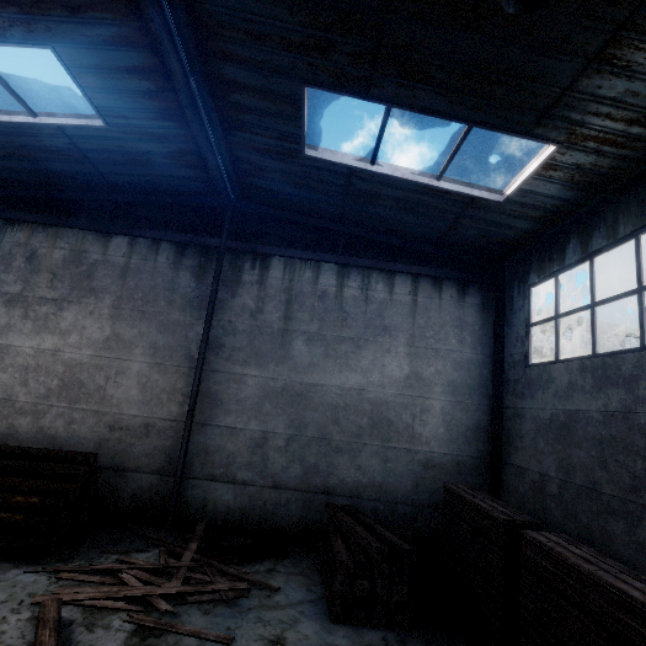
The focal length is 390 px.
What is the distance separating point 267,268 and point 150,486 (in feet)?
20.5

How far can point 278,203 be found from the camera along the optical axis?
10863 mm

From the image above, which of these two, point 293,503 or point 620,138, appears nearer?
point 620,138

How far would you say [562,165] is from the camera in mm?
6954

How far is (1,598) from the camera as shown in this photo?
6007 mm

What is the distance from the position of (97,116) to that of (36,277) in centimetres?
493

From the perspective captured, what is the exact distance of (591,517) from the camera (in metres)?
6.93

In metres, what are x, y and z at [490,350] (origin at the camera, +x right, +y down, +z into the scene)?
(4.62, 0.73, 10.86)

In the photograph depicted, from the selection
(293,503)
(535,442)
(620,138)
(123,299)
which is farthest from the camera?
(123,299)

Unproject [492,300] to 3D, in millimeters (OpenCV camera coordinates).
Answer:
(4819, -643, 11135)

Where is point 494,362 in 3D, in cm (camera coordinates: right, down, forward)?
(463, 105, 1067)

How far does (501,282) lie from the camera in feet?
36.4

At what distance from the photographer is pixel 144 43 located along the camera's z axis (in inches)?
247

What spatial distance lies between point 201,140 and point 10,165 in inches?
206

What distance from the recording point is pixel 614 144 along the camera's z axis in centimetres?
624

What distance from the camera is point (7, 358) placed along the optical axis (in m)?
10.2

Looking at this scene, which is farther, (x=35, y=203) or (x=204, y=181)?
(x=35, y=203)

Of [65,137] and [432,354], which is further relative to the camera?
[432,354]

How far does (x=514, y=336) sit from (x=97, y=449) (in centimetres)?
1094

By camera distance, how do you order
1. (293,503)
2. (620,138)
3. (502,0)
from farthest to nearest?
(293,503), (620,138), (502,0)

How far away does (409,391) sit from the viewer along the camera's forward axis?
1054cm

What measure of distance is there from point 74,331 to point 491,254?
1145 centimetres

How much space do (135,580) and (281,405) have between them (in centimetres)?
461
